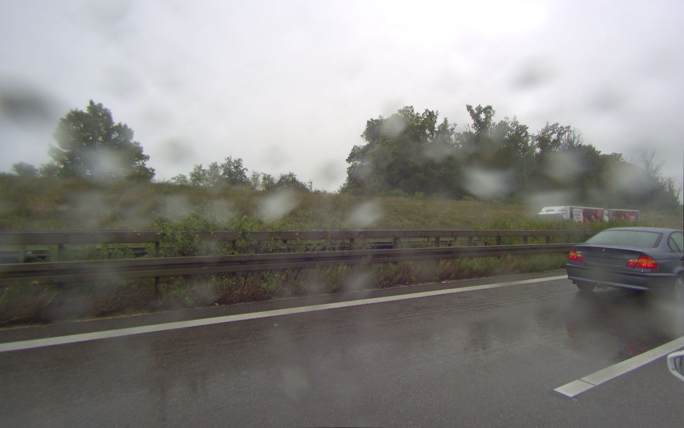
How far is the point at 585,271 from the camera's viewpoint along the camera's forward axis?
22.5 ft

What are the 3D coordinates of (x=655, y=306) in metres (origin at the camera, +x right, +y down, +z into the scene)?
(5.46, 1.52, 6.16)

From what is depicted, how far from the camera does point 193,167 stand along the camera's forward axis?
3791 cm

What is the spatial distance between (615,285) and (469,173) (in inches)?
2602

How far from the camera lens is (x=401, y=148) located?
66.2 meters

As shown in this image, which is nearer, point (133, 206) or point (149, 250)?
point (149, 250)

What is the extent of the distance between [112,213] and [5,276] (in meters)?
26.1

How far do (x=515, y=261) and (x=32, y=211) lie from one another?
30.7m

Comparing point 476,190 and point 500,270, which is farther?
point 476,190

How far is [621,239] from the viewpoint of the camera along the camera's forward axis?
21.2 feet

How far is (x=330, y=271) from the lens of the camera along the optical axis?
296 inches

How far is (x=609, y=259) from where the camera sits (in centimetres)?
652

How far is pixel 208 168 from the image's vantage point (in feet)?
126

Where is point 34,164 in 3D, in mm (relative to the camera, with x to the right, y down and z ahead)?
(-27208, -4401, 30790)

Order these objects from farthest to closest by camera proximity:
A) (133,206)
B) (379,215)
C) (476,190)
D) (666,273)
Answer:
(476,190) → (379,215) → (133,206) → (666,273)

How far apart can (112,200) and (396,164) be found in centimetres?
4894

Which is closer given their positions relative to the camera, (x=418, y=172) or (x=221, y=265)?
(x=221, y=265)

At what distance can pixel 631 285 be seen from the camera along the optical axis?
611 cm

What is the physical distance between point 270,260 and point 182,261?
5.10 ft

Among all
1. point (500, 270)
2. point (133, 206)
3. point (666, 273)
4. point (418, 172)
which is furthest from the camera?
point (418, 172)

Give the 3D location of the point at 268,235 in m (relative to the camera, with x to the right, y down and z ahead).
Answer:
(-1.51, 0.37, 6.96)

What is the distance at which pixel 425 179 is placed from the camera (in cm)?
6245

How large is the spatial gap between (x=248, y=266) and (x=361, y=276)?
2.57m
